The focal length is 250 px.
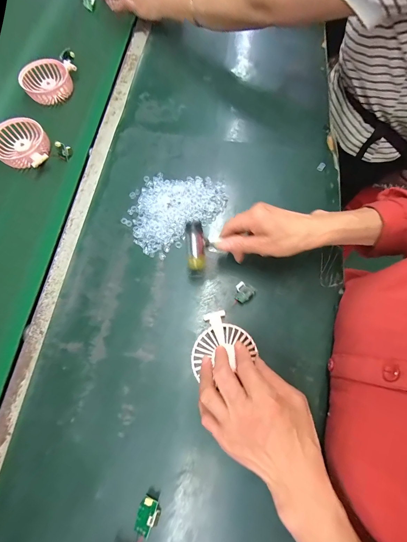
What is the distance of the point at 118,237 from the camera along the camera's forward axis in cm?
40.3

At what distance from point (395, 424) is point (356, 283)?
0.622 ft

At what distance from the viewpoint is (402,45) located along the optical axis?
400mm

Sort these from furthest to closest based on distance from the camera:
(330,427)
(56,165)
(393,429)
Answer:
(56,165)
(330,427)
(393,429)

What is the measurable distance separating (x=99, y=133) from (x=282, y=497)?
0.589 metres

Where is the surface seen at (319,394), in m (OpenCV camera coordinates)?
(0.154, 0.162, 0.323)

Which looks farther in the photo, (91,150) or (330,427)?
(91,150)

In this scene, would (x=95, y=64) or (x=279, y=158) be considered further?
(x=95, y=64)

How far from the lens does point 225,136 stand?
0.464 metres

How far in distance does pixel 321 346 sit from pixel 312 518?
0.181 meters

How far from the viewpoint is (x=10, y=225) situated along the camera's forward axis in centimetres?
43.6

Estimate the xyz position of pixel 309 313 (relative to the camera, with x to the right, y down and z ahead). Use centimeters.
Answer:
(15.6, 6.1, 35.8)

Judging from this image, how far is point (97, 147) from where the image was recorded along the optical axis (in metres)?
0.465

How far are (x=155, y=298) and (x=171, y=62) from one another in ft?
1.687

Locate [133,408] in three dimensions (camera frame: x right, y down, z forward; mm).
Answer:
(-87, 175, 332)

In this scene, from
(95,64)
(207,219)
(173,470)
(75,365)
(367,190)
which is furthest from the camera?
(367,190)

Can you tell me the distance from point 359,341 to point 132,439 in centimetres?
29.4

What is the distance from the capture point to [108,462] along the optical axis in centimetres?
31.4

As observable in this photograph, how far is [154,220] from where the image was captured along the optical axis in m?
0.402

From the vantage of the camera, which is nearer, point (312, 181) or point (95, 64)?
point (312, 181)

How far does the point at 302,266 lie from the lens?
0.370 m

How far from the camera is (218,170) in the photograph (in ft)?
1.436

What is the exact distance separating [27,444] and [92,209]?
1.067 ft
